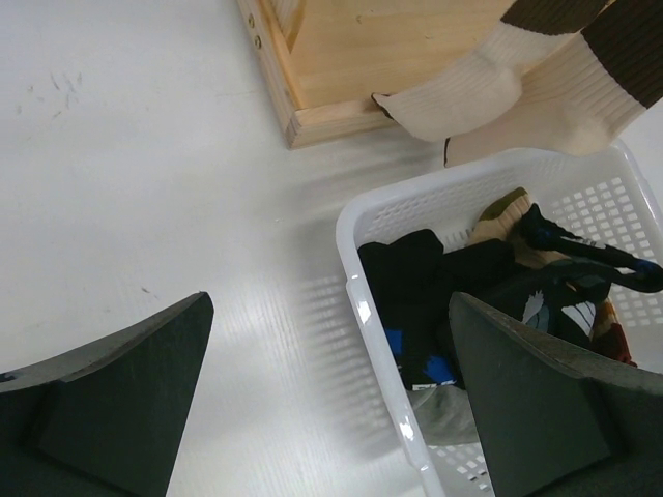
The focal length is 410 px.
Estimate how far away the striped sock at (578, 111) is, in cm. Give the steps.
Actual size ≈ 8.2 cm
Opposite edges: (540, 65), (606, 145)
Size in pixels = sqrt((606 - 540)^2 + (145 - 65)^2) = 104 px
Distance from the camera = focal length * actual size / size in pixels = 410 * 8.2 / 104 = 32.3 cm
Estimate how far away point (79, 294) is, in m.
0.34
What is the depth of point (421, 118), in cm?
34.8
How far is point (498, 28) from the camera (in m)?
0.27
